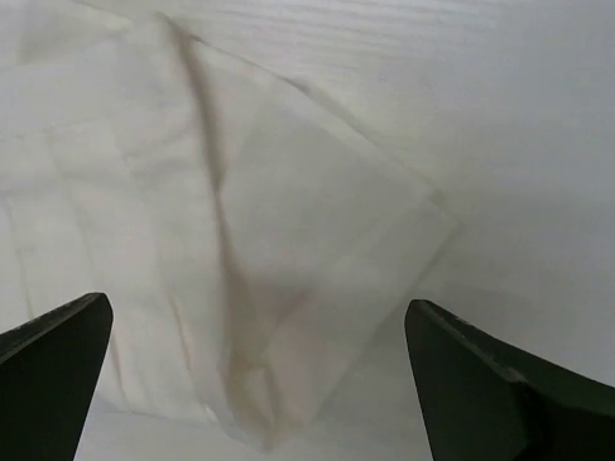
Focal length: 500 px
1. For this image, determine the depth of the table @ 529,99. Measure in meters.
roughly 0.203 meters
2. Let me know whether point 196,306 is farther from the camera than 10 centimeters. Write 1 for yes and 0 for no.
1
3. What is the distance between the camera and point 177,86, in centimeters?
roughly 23.0 centimeters
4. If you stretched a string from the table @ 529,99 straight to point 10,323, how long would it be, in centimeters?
roughly 30.0 centimeters
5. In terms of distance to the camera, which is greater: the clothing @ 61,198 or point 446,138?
the clothing @ 61,198
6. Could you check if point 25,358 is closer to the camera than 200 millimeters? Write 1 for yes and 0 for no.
1
